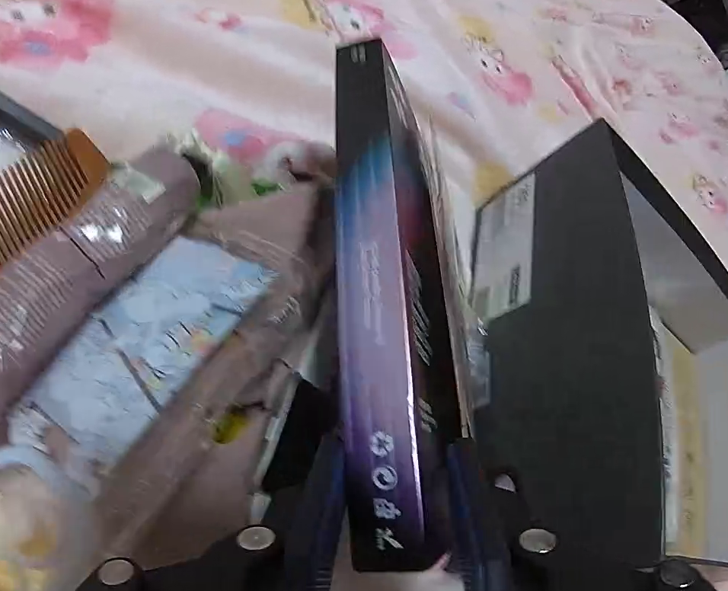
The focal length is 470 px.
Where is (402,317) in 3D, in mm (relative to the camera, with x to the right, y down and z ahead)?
(9, 5, 115)

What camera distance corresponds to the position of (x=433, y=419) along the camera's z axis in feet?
0.38

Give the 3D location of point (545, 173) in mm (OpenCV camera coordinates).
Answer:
(101, -71, 246)

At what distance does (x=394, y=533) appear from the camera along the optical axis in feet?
0.32

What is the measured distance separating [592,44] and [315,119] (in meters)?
0.53

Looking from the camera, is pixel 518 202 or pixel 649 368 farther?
pixel 518 202

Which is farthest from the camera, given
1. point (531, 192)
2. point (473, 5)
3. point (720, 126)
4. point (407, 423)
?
point (720, 126)

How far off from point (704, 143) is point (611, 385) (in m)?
0.66

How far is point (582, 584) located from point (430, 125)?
9.31 inches

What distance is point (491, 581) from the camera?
6.4 cm

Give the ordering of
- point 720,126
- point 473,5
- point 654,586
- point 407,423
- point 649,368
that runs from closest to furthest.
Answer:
point 654,586, point 407,423, point 649,368, point 473,5, point 720,126

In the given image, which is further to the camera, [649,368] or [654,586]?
[649,368]

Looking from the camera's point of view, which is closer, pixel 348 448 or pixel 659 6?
pixel 348 448

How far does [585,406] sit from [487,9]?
37.1 centimetres

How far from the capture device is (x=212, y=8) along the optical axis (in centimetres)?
19.0

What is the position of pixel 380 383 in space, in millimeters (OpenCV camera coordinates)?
(4, 21, 110)

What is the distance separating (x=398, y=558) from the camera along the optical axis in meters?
0.10

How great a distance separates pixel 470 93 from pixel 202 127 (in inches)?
7.09

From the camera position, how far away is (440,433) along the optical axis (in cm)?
12.0

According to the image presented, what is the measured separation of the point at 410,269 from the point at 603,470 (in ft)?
0.33

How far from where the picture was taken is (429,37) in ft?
0.93

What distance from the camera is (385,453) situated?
0.10 meters

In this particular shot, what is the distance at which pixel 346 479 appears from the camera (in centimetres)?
10.3
